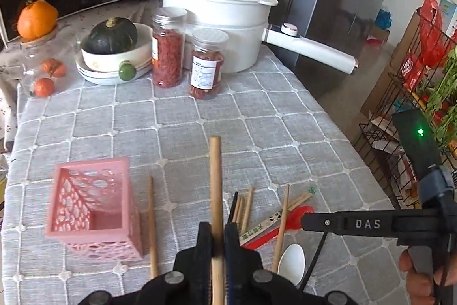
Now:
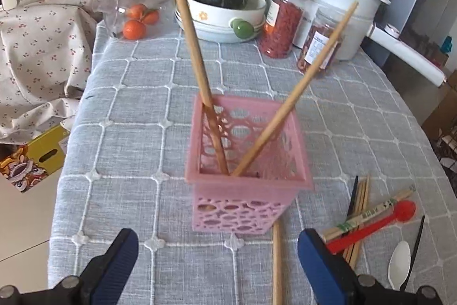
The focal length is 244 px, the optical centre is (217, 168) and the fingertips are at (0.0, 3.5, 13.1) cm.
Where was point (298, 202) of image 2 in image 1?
[174, 228]
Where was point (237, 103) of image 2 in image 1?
[86, 167]
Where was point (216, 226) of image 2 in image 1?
[101, 258]
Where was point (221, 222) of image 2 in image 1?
[100, 255]
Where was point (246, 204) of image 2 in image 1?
[101, 244]
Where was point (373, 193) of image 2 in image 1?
[258, 207]
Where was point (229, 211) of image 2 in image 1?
[95, 249]
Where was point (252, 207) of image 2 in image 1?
[108, 245]
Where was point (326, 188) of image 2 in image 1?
[203, 210]
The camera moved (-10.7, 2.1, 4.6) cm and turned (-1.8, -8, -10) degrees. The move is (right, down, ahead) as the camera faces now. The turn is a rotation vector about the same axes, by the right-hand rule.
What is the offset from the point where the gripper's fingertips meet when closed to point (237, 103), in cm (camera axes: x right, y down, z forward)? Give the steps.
Match in image 1: (86, 167)
Lens distortion: too large to triangulate
Estimated depth ≈ 17.5 cm
Right of the camera ≈ 1.5 cm
Down from the camera ≈ -4.8 cm
From the fingertips = (right, down, depth) - fingertips = (1.5, -4.8, 17.5) - (0.0, 3.5, 13.1) = (1.5, -8.3, 4.4) cm
Between the fingers? no
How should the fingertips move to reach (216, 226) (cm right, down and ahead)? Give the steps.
Match in image 1: (101, 258)
Lens distortion: too large to triangulate
Estimated depth ≈ 20.3 cm
Right of the camera = (x - centre x) × depth / focal length = (216 - 217) × 20.3 / 244 = -0.1 cm
Down from the camera = (y - centre y) × depth / focal length = (226 - 168) × 20.3 / 244 = 4.8 cm
From the fingertips = (right, down, depth) - fingertips = (-0.1, 4.8, 20.3) - (0.0, 3.5, 13.1) = (-0.1, 1.3, 7.2) cm
Between the fingers? no
